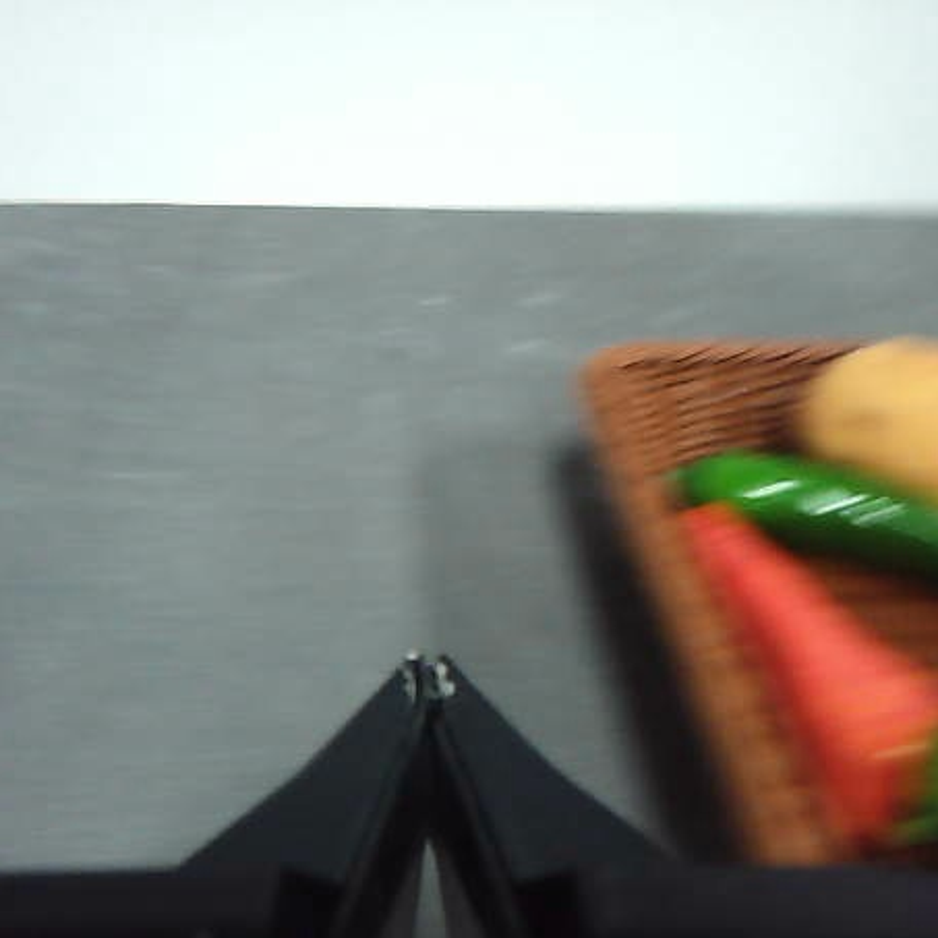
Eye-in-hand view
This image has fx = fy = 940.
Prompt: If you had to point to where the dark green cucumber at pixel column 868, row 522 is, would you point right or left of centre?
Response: right

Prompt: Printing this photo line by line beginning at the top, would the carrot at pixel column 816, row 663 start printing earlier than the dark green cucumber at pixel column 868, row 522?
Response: no

